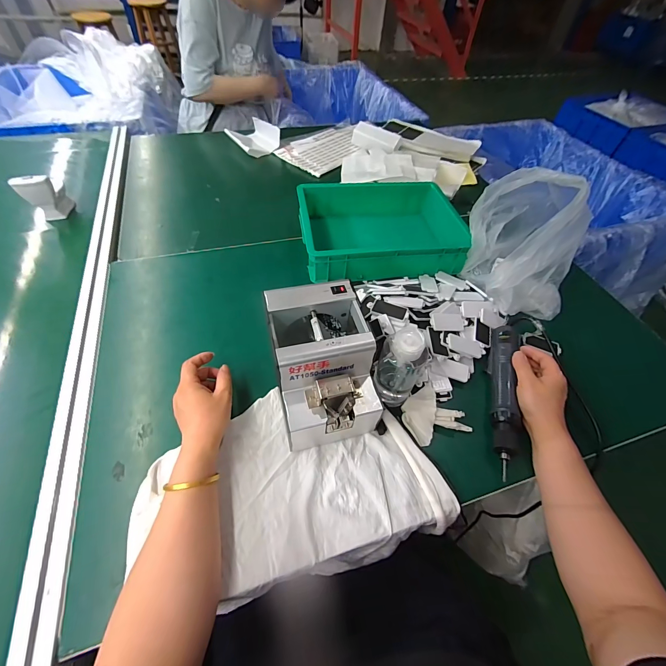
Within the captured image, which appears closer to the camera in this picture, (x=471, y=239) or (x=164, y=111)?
(x=471, y=239)

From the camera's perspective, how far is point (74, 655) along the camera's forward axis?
12.66 inches

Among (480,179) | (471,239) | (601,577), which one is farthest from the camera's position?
(480,179)

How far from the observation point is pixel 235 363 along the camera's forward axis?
0.536 meters

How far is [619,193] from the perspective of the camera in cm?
103.5

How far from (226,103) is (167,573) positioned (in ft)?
4.386

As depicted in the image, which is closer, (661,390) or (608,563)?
(608,563)

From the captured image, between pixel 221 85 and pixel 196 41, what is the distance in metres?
0.118

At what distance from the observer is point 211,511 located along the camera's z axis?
0.362m

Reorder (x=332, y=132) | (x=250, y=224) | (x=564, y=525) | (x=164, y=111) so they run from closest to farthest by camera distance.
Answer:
(x=564, y=525), (x=250, y=224), (x=332, y=132), (x=164, y=111)

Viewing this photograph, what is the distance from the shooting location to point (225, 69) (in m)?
1.049

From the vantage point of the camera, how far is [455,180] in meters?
0.889

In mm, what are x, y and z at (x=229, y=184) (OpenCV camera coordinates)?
(-274, -391, 842)

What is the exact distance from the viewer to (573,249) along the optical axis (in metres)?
0.584

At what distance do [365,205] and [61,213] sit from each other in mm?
682

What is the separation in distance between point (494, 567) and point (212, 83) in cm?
164.7

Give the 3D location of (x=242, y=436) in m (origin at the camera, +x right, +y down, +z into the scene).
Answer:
(-0.128, 0.147, 0.453)

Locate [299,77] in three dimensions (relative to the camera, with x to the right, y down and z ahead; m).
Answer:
(-0.157, -1.192, 1.486)

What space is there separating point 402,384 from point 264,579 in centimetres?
29.8

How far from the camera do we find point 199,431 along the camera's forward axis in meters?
0.394

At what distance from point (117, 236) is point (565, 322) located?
110.4 cm

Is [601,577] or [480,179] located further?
[480,179]

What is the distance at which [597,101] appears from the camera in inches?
77.35
